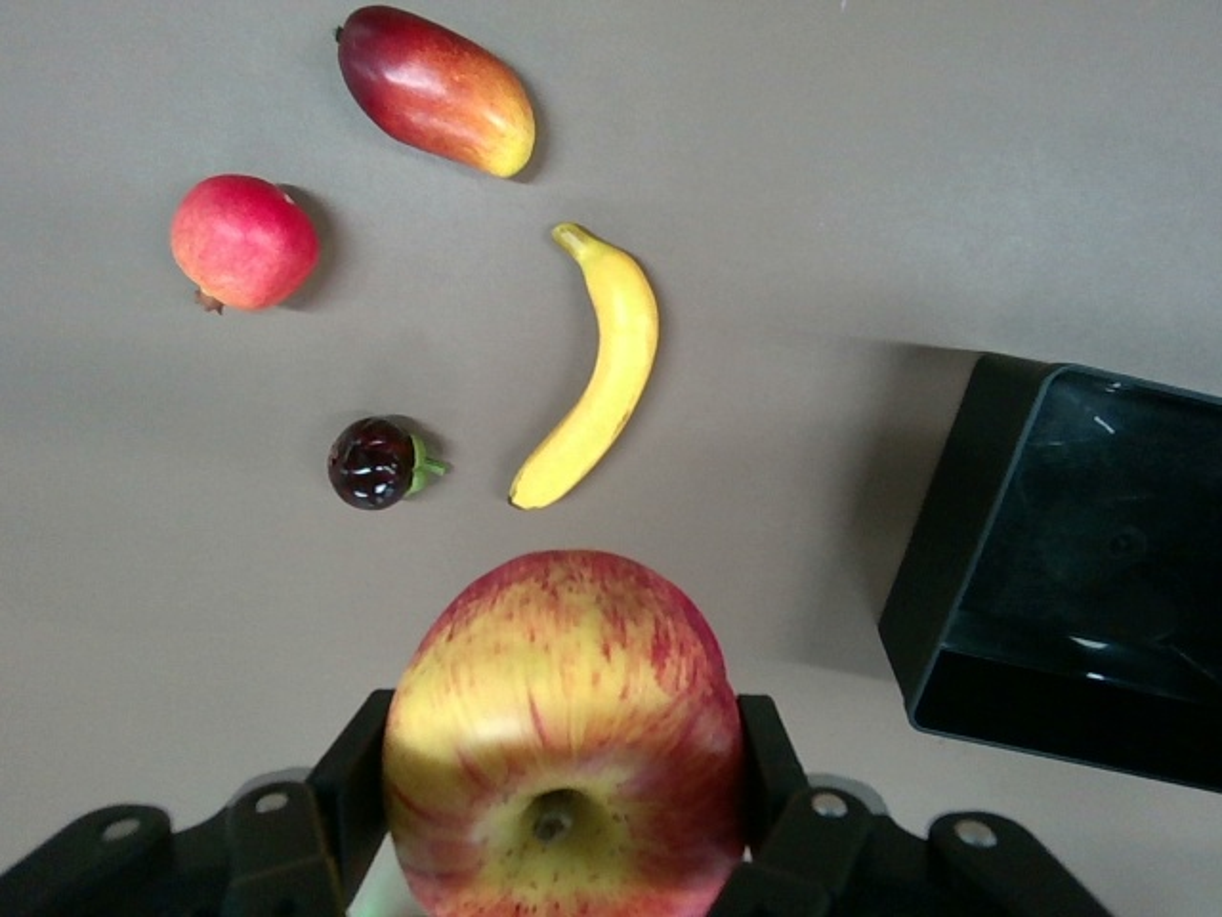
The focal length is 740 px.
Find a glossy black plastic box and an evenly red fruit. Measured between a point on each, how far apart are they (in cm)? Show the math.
Glossy black plastic box: pixel (1051, 625), depth ≈ 55.5 cm
Evenly red fruit: pixel (243, 239), depth ≈ 42.5 cm
Gap in the image plane ≈ 59.9 cm
Depth gap = 55.5 - 42.5 = 13.0 cm
Distance = sqrt(gap in the image plane^2 + depth gap^2) = sqrt(59.9^2 + 13.0^2) = 61.3 cm
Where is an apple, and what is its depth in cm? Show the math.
Pixel: (562, 753)
Opposite edges: (386, 733), (739, 733)
Apparent size = 739 - 386 = 353 px
Real size ≈ 6.3 cm
Depth = focal length * real size / apparent size = 740 * 6.3 / 353 = 13.2 cm
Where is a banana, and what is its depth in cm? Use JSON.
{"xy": [569, 449], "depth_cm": 48.9}
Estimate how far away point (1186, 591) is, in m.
0.542
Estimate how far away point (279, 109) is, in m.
0.462
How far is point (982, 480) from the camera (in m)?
0.445
